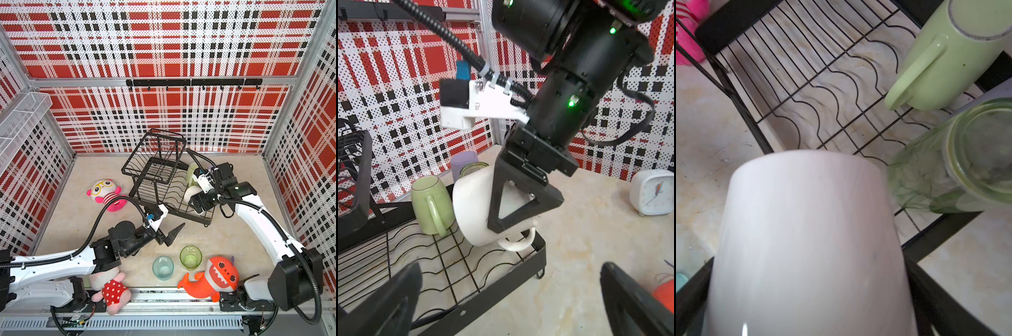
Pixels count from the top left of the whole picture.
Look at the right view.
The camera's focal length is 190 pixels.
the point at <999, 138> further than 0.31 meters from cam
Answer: no
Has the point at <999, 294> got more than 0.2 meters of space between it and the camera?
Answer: yes
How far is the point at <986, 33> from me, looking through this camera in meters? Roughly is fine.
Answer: around 0.19 meters
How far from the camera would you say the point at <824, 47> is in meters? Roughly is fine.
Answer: around 0.30 meters
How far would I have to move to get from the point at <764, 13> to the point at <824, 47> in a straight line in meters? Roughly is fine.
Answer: around 0.13 meters
